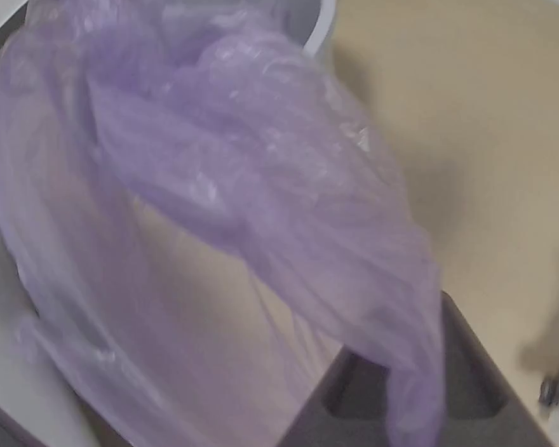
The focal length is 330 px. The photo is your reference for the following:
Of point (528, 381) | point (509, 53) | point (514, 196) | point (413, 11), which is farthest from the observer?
point (413, 11)

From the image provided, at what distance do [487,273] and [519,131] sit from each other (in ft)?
0.638

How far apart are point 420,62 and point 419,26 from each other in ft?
0.283

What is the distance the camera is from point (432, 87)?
15.58 inches

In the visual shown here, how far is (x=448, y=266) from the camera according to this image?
0.332m

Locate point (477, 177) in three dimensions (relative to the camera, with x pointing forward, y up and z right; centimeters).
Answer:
(34.3, 4.6, 23.2)

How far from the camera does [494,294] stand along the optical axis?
0.306 m

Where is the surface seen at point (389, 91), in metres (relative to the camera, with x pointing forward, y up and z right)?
(0.419, 0.182, 0.149)

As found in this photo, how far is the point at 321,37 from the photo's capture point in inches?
6.94

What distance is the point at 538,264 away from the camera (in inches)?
11.53

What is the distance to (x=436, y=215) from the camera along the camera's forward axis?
0.350 m

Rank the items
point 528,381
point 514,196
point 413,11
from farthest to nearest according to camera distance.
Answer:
point 413,11, point 514,196, point 528,381

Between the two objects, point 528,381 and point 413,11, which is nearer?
point 528,381

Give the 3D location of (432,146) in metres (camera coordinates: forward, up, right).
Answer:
(0.374, 0.092, 0.189)

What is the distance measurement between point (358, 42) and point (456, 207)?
310 mm

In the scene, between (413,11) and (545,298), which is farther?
(413,11)

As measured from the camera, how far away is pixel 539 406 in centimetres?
26.0

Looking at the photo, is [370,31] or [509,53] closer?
[509,53]

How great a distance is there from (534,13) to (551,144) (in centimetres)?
28.0

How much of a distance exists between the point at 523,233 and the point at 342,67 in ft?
1.146

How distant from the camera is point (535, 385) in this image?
0.267m

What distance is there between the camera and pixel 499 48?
37.3cm

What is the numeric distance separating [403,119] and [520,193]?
18.2 centimetres
